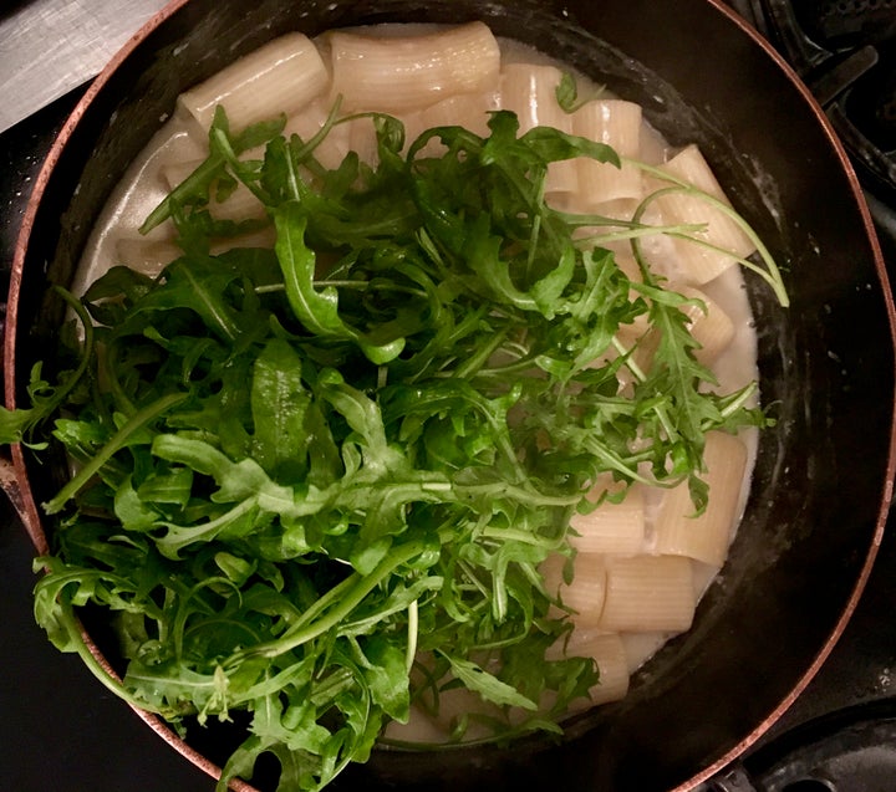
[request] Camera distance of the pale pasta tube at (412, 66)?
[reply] 43.3cm
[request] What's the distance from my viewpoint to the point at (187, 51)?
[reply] 41.4cm
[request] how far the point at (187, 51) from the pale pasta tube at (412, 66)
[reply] 6.8cm
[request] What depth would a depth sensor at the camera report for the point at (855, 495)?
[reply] 42.9cm
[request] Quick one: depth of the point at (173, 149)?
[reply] 43.6cm
